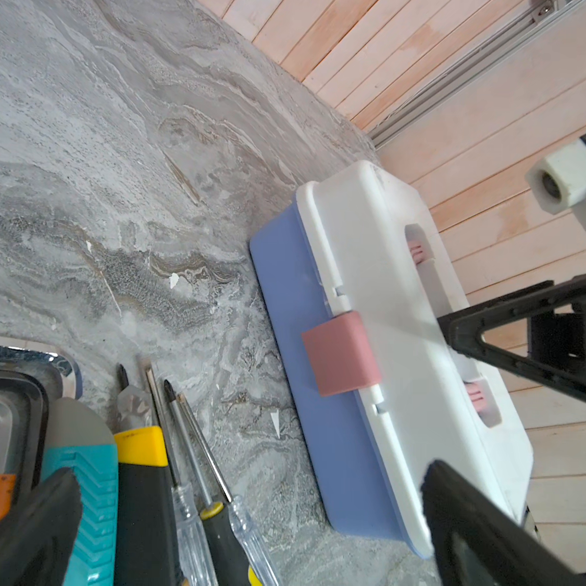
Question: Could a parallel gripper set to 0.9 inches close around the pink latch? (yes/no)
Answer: no

